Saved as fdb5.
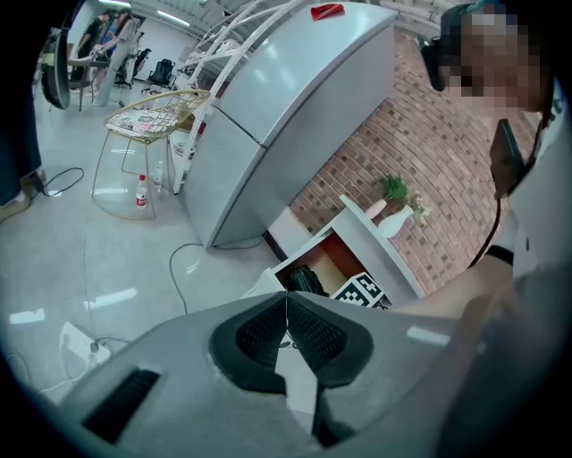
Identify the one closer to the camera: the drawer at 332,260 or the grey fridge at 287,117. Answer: The grey fridge.
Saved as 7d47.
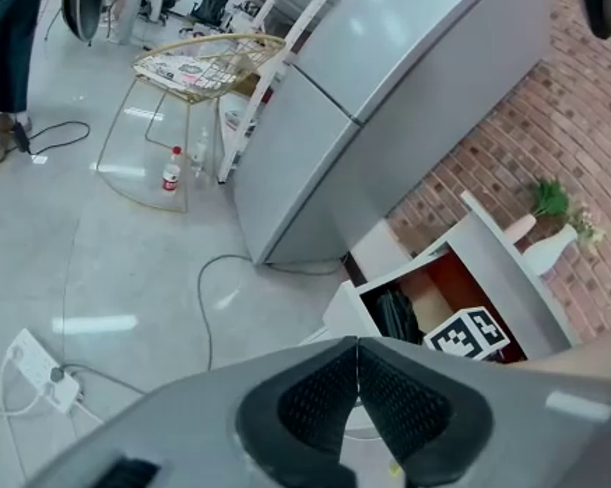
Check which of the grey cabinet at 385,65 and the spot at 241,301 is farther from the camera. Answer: The spot at 241,301.
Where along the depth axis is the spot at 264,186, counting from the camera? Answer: 31.0 in.
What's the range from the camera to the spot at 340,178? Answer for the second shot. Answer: 24.9 in.
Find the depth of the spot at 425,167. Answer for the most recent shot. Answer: 29.7 in.
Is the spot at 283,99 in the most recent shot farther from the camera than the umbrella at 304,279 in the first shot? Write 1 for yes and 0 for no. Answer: 1
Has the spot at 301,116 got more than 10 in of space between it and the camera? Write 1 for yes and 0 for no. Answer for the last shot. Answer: 1
